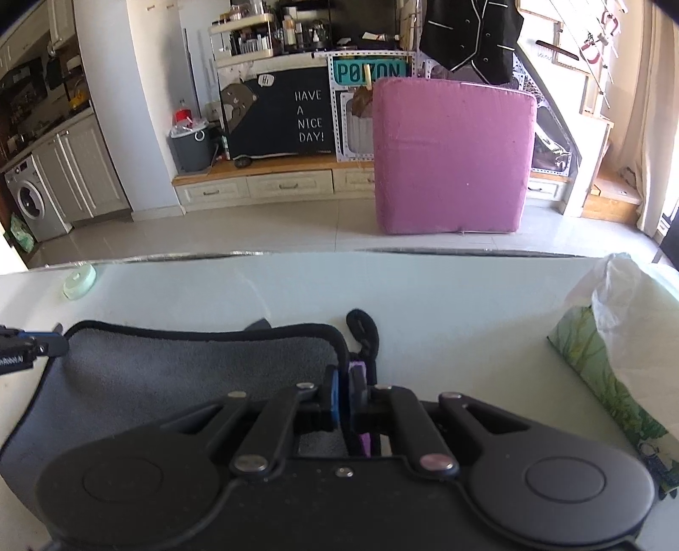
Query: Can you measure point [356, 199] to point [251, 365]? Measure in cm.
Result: 166
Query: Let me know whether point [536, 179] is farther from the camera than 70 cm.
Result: Yep
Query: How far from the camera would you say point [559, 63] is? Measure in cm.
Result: 98
